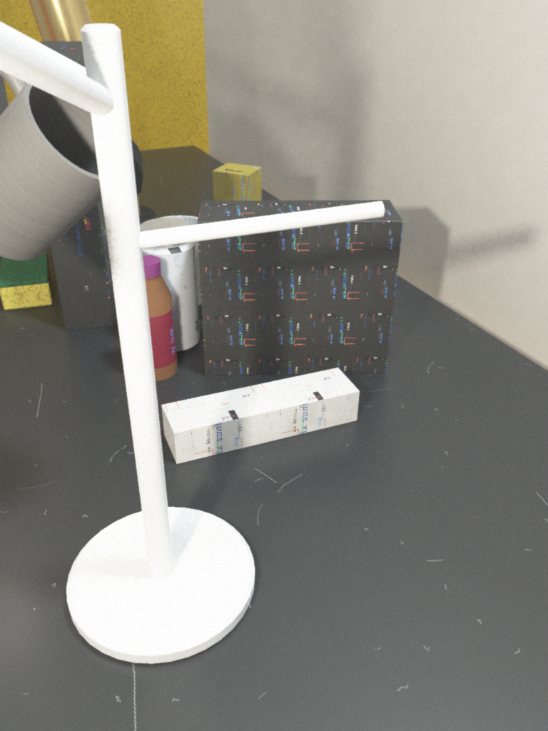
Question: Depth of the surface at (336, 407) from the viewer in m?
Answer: 0.622 meters

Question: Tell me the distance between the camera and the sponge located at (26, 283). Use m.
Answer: 0.823 meters

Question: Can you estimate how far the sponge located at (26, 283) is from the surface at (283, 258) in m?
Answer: 0.367 meters

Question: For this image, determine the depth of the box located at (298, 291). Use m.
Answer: 0.660 meters

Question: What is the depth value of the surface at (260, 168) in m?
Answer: 0.713 meters

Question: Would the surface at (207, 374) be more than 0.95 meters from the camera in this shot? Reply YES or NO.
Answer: NO

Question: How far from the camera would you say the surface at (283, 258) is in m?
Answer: 0.641 meters

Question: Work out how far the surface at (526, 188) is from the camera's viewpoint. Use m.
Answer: 0.749 meters

